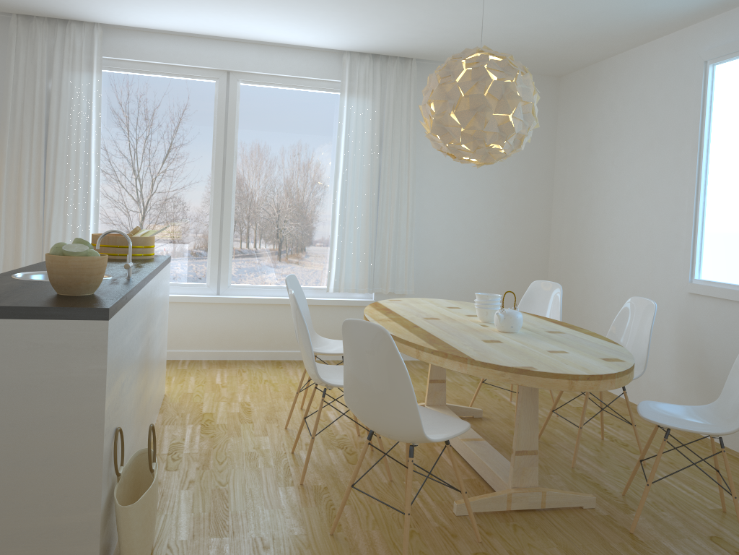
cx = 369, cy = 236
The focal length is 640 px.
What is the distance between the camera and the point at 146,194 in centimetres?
536

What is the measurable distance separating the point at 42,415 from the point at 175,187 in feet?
11.9

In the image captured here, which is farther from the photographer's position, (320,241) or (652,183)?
(320,241)

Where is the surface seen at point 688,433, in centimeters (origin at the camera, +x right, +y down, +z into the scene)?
(206, 126, 413)

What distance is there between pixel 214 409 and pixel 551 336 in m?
2.18

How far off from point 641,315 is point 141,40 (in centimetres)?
429

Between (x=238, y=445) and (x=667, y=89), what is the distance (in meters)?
3.75

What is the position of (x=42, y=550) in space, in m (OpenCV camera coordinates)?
(-1.02, 0.98, 2.00)

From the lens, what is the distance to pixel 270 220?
18.4 ft

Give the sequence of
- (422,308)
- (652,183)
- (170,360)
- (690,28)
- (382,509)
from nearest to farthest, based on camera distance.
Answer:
(382,509), (422,308), (690,28), (652,183), (170,360)

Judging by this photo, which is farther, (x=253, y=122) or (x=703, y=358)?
(x=253, y=122)

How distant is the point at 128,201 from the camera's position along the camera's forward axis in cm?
534

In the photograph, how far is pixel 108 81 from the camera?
526 centimetres

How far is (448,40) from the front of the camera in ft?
16.5

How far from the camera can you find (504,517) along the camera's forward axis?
2.79 meters

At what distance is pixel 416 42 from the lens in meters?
5.15

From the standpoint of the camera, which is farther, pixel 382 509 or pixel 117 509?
pixel 382 509

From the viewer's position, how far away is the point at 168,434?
360 cm

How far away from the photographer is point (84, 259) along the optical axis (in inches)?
87.1

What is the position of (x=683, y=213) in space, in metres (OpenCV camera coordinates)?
(2.14, -0.16, 4.35)

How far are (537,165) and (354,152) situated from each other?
1784mm

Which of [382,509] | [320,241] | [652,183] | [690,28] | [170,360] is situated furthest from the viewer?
[320,241]

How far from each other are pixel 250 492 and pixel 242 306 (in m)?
2.69
